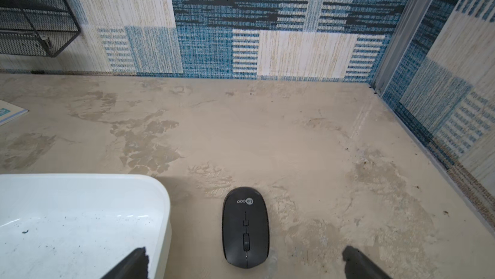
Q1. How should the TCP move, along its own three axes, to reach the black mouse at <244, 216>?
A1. left by 0.1 in, down by 3.9 in, forward by 5.0 in

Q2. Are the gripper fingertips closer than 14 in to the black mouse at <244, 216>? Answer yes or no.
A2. yes

